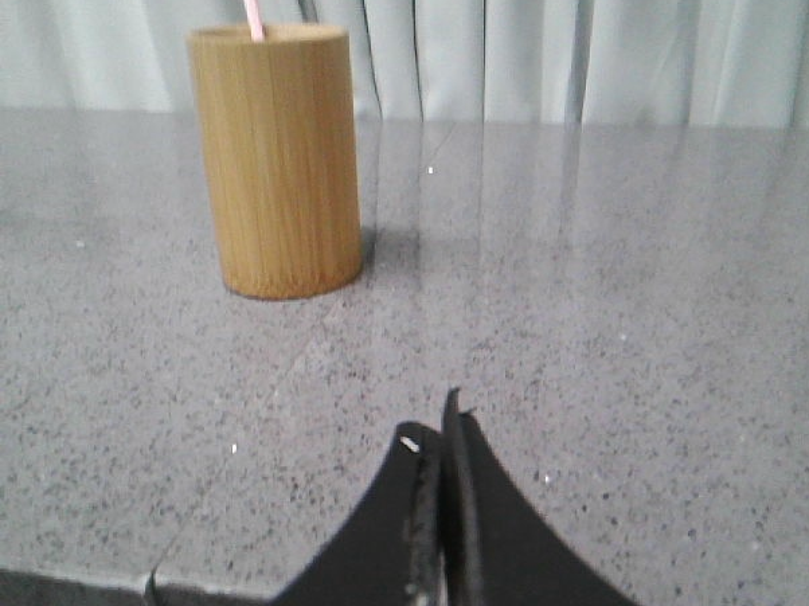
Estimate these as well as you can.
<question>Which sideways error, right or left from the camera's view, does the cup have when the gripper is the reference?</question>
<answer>Left.</answer>
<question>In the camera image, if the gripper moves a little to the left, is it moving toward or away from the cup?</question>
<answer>Toward.</answer>
